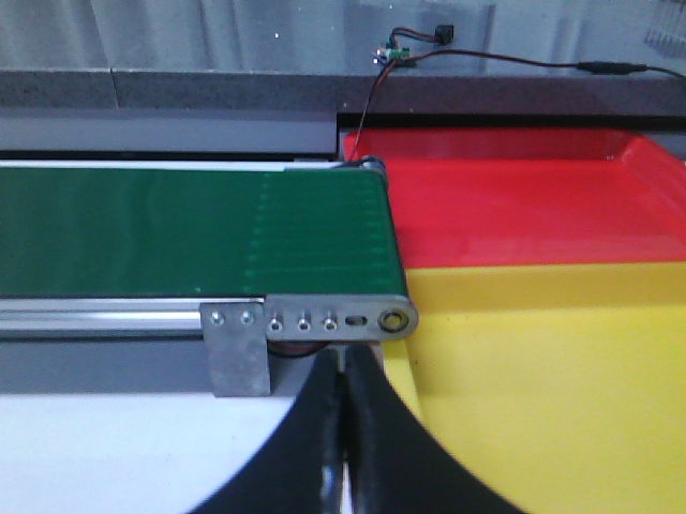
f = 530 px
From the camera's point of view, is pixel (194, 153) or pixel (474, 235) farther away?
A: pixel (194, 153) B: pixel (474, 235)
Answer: A
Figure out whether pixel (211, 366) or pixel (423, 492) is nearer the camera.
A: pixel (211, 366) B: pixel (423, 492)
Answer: B
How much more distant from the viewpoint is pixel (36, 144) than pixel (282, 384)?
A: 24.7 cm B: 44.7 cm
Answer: A
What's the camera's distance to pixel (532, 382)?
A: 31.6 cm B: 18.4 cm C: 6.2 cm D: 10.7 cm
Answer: A
